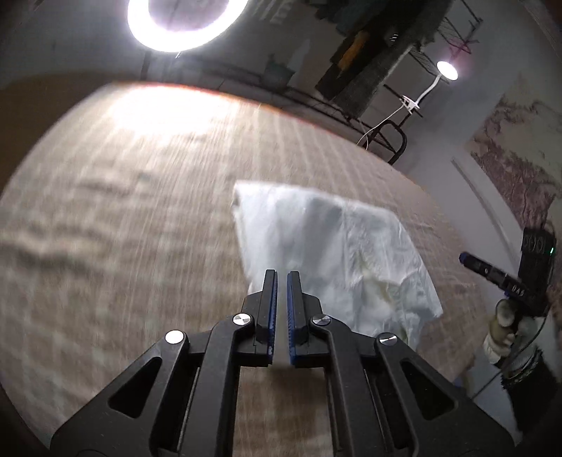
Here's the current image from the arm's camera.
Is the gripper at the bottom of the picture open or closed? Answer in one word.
Closed
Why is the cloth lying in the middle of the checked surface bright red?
The cloth is actually white, not red.
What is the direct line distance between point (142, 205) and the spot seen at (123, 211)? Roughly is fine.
~1in
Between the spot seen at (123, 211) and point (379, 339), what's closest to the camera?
Point (379, 339)
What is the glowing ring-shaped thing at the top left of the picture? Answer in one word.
Light
